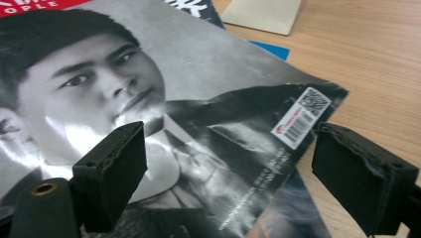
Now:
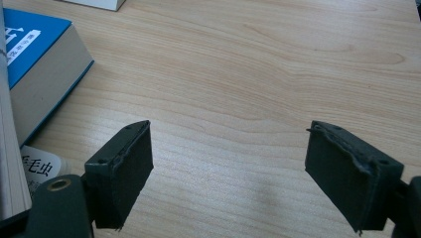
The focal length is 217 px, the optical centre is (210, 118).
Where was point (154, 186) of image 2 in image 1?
hidden
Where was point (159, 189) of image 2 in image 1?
hidden
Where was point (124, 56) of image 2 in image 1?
hidden
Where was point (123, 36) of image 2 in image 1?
[301, 60]
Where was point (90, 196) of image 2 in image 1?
on the gripper
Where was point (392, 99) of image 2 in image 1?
out of view
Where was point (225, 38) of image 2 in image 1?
[417, 68]
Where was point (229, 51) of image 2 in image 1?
out of view
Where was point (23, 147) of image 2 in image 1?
hidden
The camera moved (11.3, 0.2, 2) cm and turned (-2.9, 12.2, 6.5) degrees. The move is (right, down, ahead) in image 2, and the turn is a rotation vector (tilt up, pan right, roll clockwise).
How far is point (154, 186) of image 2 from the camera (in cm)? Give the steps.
Same point in image 1: hidden, so can't triangulate
Depth by eye ≈ 13.4 cm
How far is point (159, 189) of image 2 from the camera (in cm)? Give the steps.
Same point in image 1: hidden, so can't triangulate
Depth by eye ≈ 13.3 cm
